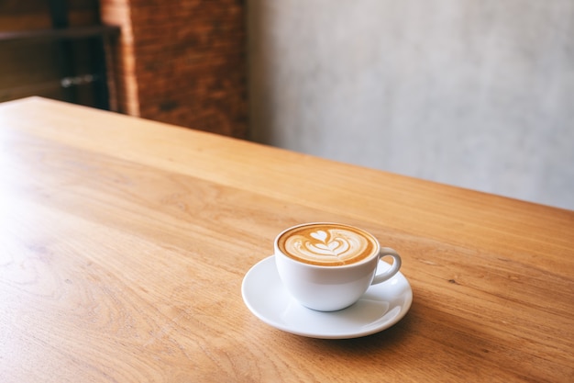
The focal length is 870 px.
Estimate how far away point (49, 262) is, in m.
0.92
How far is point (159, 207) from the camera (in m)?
1.06
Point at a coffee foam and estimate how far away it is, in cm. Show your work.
Pixel: (326, 244)
Opposite edges: (278, 242), (376, 245)
Size in the image = √((376 - 278)² + (245 - 242)²) = 98 px
Real size ≈ 9.2 cm
Depth = focal length × real size / size in the image = 870 × 9.2 / 98 = 81.7 cm
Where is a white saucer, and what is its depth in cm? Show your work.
Pixel: (324, 323)
Opposite edges: (243, 299), (404, 314)
Size in the image = √((404 - 243)² + (314 - 299)²) = 162 px
Real size ≈ 15.1 cm
Depth = focal length × real size / size in the image = 870 × 15.1 / 162 = 81.1 cm
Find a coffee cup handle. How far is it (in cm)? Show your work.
Pixel: (392, 267)
Opposite edges: (380, 282), (393, 250)
Size in the image = √((393 - 380)² + (282 - 250)²) = 35 px
Real size ≈ 3.3 cm
Depth = focal length × real size / size in the image = 870 × 3.3 / 35 = 82.0 cm
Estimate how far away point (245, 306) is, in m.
0.83
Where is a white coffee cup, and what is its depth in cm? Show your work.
Pixel: (330, 264)
Opposite edges: (275, 261), (400, 266)
Size in the image = √((400 - 275)² + (266 - 261)²) = 125 px
Real size ≈ 11.4 cm
Depth = focal length × real size / size in the image = 870 × 11.4 / 125 = 79.3 cm
